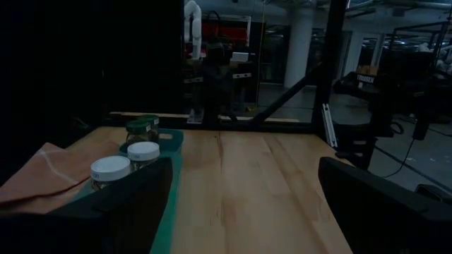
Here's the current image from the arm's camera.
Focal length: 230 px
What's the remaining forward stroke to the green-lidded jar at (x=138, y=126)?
roughly 0.335 meters

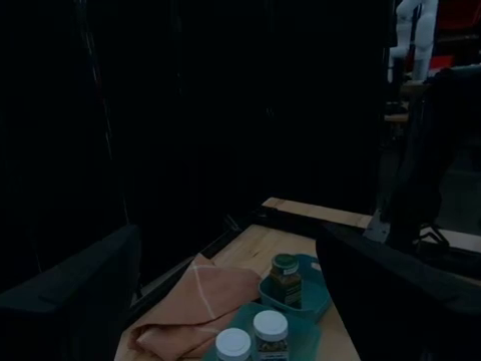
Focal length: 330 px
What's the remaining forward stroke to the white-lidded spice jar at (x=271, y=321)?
roughly 0.251 meters

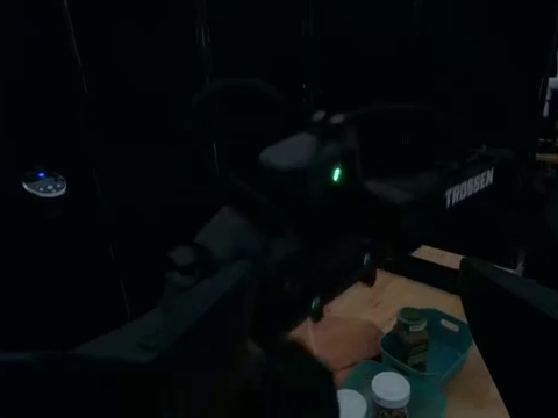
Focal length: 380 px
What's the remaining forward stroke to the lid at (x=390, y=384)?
roughly 0.250 meters

